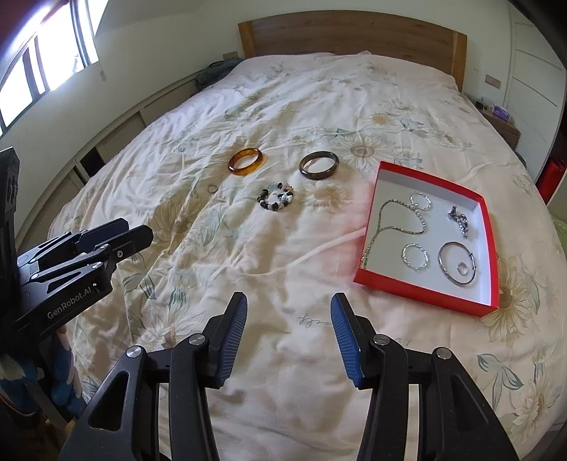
> Could you work out the distance between point <134, 126> and point <293, 398>?
A. 1.861 metres
B. 3.148 metres
A
> Estimate how far from the lens point <344, 72> is.
A. 0.864 metres
B. 1.524 metres
A
> I'd like the distance from the camera to point <240, 132>.
A. 0.234 metres
B. 0.054 metres
C. 0.486 metres
D. 0.113 metres
C
> closer one? point <293, 398> / point <166, 102>
A. point <166, 102>
B. point <293, 398>
B
